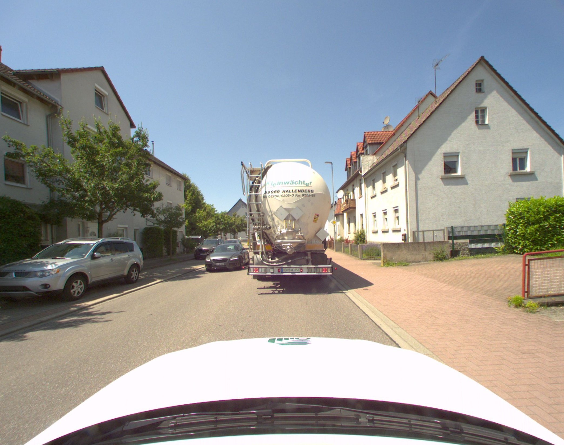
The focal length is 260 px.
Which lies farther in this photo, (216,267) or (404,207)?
(404,207)

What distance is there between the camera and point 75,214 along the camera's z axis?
10.6 meters

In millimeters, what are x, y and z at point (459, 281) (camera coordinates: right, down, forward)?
(4952, 1641, 7144)

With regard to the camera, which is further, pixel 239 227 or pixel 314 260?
pixel 239 227

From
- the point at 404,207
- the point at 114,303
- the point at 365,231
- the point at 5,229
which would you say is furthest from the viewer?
the point at 365,231

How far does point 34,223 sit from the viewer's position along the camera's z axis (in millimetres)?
10713

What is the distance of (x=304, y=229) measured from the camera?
23.6 feet

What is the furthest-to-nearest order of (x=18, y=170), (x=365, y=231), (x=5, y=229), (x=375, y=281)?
(x=365, y=231) → (x=18, y=170) → (x=5, y=229) → (x=375, y=281)

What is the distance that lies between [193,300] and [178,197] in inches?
947

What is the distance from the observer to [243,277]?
10.2 meters

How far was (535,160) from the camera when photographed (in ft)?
49.6

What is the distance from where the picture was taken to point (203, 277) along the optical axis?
35.6 feet

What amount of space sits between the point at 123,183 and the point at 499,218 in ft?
65.3

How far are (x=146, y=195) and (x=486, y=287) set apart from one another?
12.4 m

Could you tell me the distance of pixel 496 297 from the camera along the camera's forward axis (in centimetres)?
539

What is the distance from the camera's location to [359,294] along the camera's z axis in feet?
22.0

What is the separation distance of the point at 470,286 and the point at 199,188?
176ft

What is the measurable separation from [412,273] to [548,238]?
19.7ft

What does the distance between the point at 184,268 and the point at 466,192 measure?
16.8 metres

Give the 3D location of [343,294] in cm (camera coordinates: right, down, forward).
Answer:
(164, 190, 680)

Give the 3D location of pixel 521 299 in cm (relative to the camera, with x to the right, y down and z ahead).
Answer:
(438, 141, 465)

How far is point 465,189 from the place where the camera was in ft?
50.4

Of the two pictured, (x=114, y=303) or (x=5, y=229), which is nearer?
(x=114, y=303)
